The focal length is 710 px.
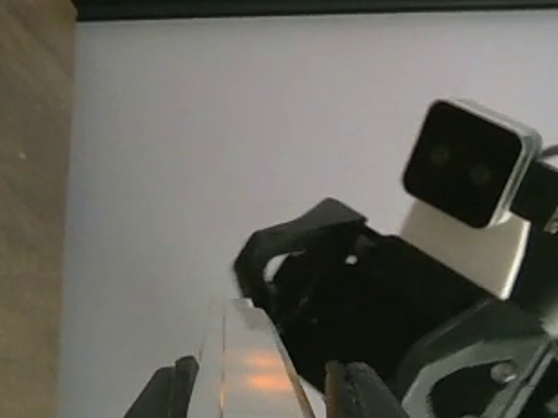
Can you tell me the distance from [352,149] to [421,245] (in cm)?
60.3

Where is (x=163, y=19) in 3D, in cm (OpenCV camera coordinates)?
(-15.0, -24.9, 90.7)

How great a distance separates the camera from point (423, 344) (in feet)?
0.68

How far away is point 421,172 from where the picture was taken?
28.2 cm

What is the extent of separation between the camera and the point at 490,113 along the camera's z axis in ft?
0.90

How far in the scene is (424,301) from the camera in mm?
271

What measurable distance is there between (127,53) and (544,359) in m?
0.76

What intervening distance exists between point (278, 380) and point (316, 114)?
81.4 cm

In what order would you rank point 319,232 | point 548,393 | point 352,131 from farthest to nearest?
1. point 352,131
2. point 548,393
3. point 319,232

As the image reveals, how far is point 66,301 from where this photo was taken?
821 millimetres

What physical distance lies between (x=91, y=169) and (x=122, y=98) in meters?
0.10

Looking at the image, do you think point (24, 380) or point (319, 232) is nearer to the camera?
point (319, 232)

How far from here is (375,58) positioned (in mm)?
904

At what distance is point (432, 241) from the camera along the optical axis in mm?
281

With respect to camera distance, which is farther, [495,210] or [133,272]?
[133,272]

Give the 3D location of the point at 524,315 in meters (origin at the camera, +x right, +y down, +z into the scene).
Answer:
(0.083, 0.036, 0.246)

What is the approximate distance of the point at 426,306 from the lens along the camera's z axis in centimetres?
26.9

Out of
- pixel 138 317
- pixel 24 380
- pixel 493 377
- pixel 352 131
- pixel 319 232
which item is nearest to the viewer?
pixel 493 377

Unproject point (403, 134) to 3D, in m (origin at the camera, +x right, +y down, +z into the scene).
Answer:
(0.154, -0.093, 0.882)

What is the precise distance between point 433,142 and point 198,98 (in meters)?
0.64

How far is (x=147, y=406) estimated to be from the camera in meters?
0.08

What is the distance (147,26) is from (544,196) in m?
0.72

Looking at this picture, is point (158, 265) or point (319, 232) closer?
point (319, 232)
